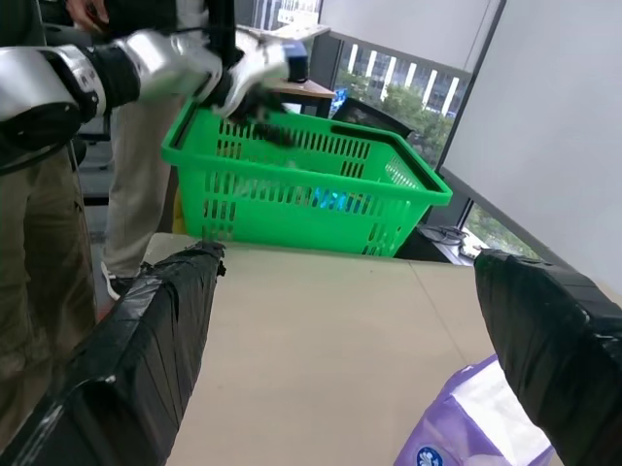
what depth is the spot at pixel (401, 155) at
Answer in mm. approx. 704 millimeters
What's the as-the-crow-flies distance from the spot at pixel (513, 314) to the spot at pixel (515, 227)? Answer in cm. approx. 92.9 centimeters
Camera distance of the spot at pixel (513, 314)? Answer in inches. approx. 3.2 inches
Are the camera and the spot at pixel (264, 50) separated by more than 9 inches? yes
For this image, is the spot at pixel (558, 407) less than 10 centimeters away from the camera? yes
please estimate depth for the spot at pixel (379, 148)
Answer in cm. approx. 77.0 centimeters
